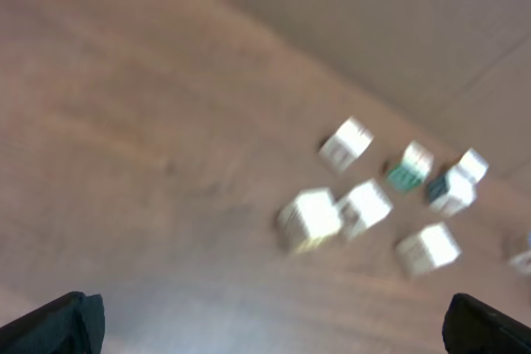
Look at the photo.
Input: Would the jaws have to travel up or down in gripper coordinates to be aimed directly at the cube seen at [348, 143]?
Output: down
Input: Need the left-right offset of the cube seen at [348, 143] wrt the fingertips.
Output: right by 7.9 centimetres
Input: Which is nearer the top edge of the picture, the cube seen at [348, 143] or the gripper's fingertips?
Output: the cube seen at [348, 143]
